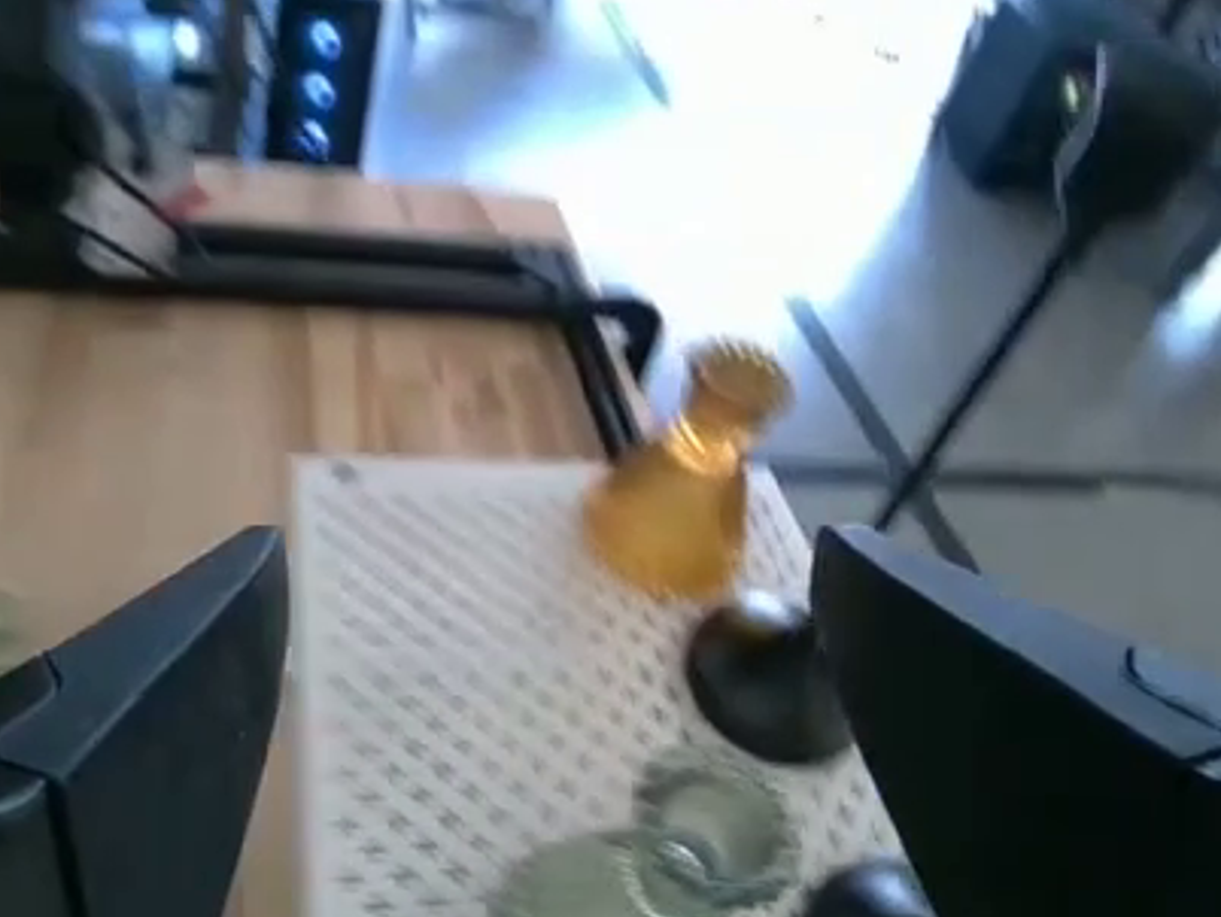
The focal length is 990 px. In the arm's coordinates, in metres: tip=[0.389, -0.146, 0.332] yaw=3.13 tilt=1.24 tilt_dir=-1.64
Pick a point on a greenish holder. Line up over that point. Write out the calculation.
Greenish holder: pixel (654, 872)
Where the gripper would land: below the picture
Gap right in the picture ≈ 0.054 m
Gap up in the picture ≈ 0.032 m
Picture right, in the arm's axes = (cos(yaw), sin(yaw)) = (cos(3.13), sin(3.13)) = (-1.000, 0.012)
Picture up, in the arm's axes = (-sin(yaw), cos(yaw)) = (-0.012, -1.000)
Move = gap right · picture right + gap up · picture up = 0.054 · (-1.000, 0.012) + 0.032 · (-0.012, -1.000) = (-0.054, -0.031) m
Goal = tip + move = (0.389, -0.146) + (-0.054, -0.031) = (0.335, -0.177) m
Distance to move = √((-0.054)² + (-0.031)²) = 0.062 m
Lined up already (within 0.02 m)? 0.062 ≥ 0.02, so no
